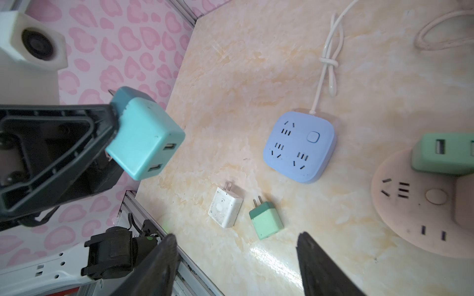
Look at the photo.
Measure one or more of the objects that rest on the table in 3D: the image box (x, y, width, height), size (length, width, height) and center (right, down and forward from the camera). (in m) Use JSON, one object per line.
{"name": "white usb charger", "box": [208, 182, 35, 46], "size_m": [0.069, 0.050, 0.032], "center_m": [-0.018, 0.104, 0.330]}

